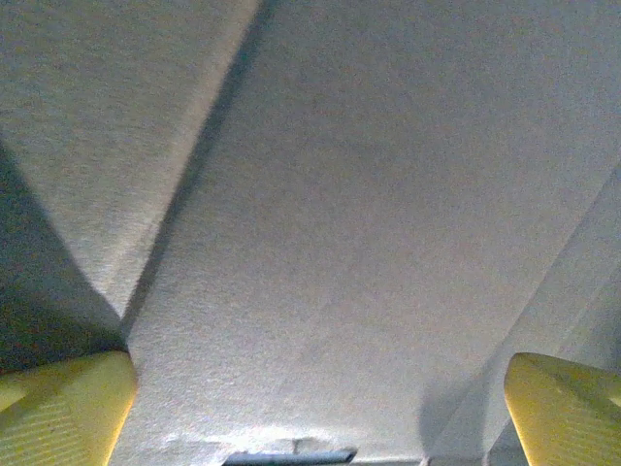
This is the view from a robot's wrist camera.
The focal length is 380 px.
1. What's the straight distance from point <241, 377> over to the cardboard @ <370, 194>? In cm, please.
6.5 cm
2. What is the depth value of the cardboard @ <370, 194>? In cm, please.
10.7 cm
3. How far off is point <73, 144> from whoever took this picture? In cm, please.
7.2 cm
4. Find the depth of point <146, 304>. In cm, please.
9.0 cm
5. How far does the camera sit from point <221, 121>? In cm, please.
8.2 cm
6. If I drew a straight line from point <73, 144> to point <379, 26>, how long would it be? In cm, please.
7.2 cm
